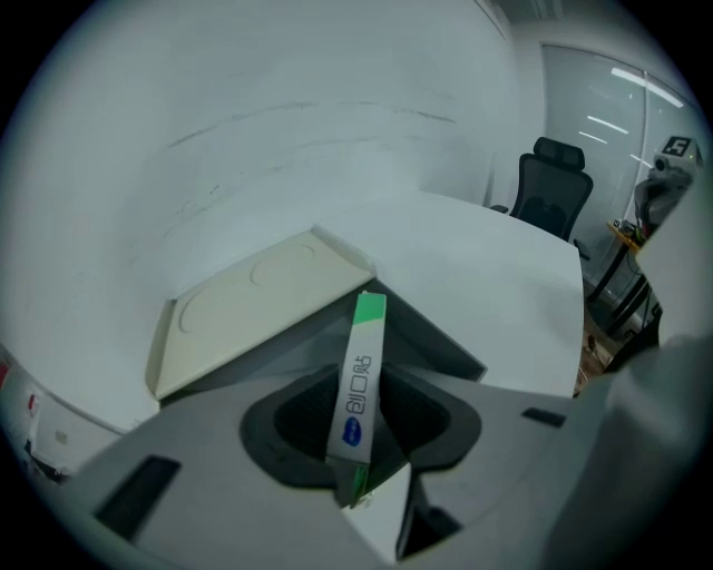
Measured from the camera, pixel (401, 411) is 7 cm away.
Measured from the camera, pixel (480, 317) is 17 cm away.
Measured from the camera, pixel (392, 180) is 51 cm away.
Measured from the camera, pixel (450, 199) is 49 cm away.
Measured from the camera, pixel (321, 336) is 18 cm away.
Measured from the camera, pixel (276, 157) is 30 cm away.
